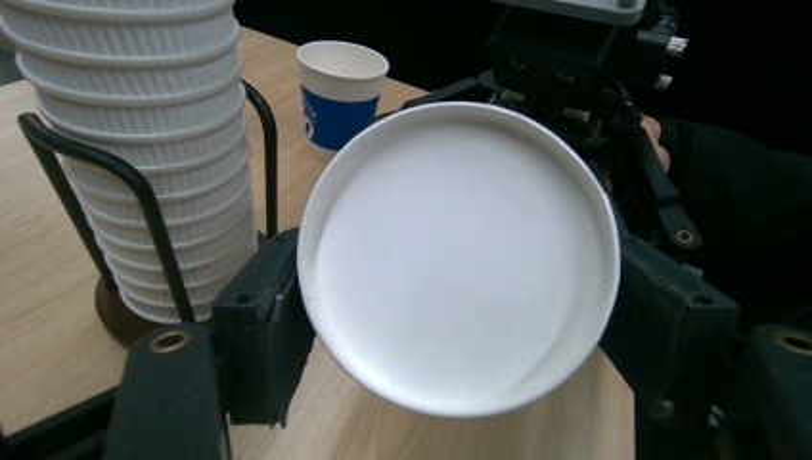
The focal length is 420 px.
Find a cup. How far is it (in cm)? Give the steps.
Location: (351, 94)
Edges: (304, 102), (380, 94)
Apparent size = sqrt((380 - 304)^2 + (102 - 94)^2) = 76 px
Physical size ≈ 6.8 cm
Depth = focal length * physical size / apparent size = 420 * 6.8 / 76 = 37.6 cm
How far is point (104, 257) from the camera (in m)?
0.230
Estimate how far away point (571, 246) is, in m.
0.077
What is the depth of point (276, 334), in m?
0.073
